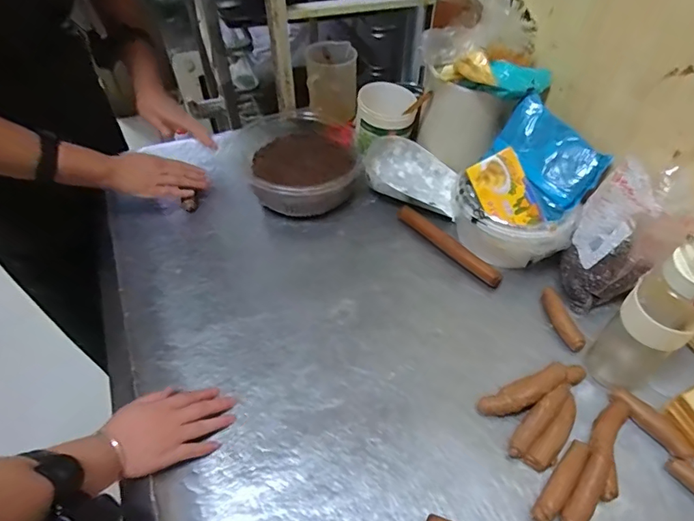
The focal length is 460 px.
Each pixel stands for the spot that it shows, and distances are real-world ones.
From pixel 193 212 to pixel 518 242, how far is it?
0.61 meters

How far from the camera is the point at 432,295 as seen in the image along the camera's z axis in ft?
2.52

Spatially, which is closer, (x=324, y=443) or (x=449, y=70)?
(x=324, y=443)

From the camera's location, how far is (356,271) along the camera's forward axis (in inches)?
31.61

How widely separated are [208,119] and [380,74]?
1.901 ft

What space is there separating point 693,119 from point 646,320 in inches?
11.43

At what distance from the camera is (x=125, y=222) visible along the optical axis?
0.91 metres

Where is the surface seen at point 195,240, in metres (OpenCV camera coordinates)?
(-0.266, -0.032, 0.859)

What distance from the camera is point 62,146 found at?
0.77m

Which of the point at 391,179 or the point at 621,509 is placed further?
the point at 391,179

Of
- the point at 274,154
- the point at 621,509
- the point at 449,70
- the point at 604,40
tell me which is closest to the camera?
the point at 621,509

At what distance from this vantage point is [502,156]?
2.565 feet

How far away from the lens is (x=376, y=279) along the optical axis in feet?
2.60

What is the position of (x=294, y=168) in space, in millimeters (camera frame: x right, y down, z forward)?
(-105, -189, 988)

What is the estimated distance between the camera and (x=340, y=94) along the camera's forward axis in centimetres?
102.5

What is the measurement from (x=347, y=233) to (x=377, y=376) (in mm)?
304

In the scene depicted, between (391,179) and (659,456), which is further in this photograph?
(391,179)

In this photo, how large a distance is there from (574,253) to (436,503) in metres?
0.47

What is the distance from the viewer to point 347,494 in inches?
21.99

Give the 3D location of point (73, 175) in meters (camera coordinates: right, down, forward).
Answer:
(-0.449, -0.138, 0.828)

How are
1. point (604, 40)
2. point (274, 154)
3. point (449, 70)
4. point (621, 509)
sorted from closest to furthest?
1. point (621, 509)
2. point (604, 40)
3. point (449, 70)
4. point (274, 154)

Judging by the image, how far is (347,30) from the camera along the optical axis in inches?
57.72

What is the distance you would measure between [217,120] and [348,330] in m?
1.12
